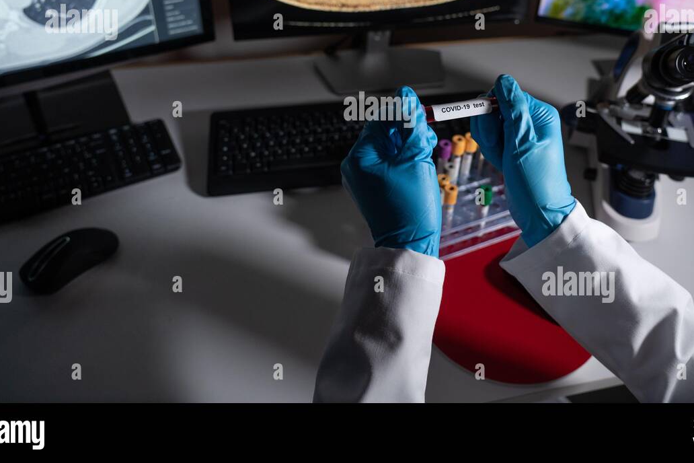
What depth does the camera see the monitor stand at (x=380, y=66) at? Give it in cm. Reply in plain English. Answer: Approximately 135.7 cm.
Depth order question: does the blue latex glove at (x=397, y=181) come after the black keyboard at (x=288, y=147) going away from the camera? (Y/N) Answer: N
distance camera point (x=107, y=328)
Give it in cm. Reply in plain English. Answer: I'd say 95.6 cm.
